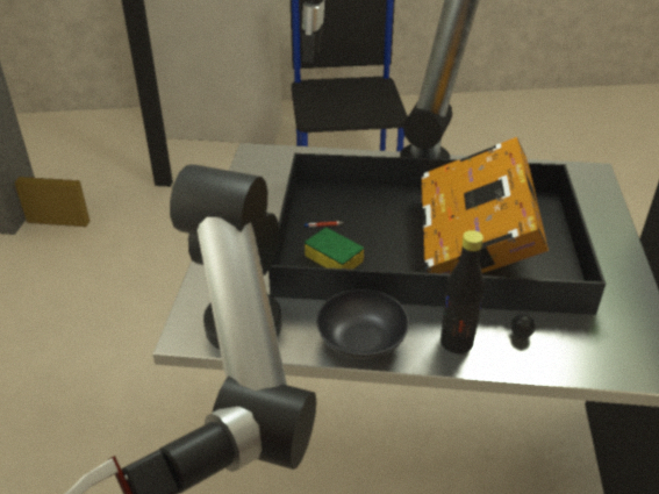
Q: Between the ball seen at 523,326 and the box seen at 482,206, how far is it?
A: about 0.26 m
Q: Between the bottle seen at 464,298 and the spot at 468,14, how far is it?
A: about 0.62 m
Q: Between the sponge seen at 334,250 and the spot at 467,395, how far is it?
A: about 1.10 m
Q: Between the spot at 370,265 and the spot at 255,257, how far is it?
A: about 0.43 m
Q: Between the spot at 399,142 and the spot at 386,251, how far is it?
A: about 1.45 m
